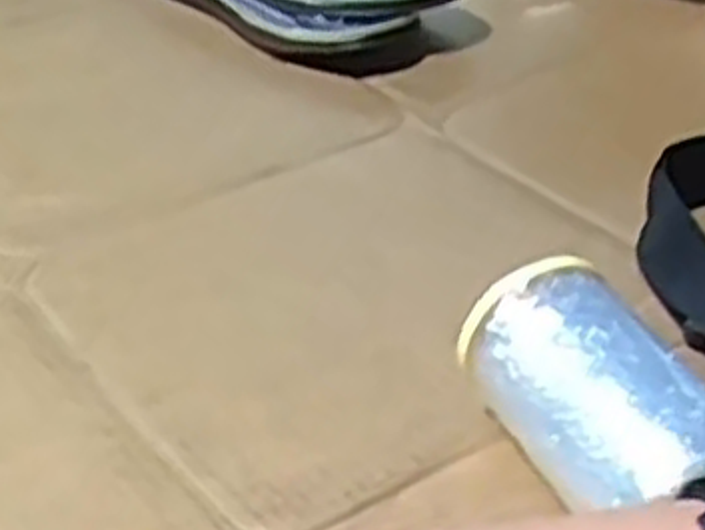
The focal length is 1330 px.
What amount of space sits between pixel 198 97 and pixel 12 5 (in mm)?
205

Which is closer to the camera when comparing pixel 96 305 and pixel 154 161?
pixel 96 305

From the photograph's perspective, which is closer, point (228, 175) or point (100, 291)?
point (100, 291)

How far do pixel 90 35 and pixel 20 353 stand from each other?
1.090 feet

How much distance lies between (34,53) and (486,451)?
1.524 feet

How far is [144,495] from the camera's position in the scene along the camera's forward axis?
49.3cm

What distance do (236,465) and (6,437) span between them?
0.306ft

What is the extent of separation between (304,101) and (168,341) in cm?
23.0

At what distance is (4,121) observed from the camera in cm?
76.0

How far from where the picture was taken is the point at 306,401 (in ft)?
1.78

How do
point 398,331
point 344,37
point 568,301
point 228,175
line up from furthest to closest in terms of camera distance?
point 344,37, point 228,175, point 398,331, point 568,301

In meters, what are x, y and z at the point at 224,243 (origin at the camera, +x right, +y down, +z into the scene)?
(-0.060, -0.011, 0.645)

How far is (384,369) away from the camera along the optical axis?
0.56m

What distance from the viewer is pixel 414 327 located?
582 mm

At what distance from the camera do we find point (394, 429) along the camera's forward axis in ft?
1.69

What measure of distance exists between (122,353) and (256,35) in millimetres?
304

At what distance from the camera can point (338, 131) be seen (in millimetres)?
734

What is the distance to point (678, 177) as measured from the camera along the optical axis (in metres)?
0.62

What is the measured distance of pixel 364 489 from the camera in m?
0.49

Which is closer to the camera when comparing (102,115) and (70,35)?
(102,115)

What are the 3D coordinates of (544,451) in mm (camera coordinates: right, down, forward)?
(66, 65, 459)

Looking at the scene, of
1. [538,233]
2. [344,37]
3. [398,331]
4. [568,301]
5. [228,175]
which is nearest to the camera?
[568,301]

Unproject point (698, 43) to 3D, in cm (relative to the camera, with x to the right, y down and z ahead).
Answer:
(21.0, -13.6, 79.3)
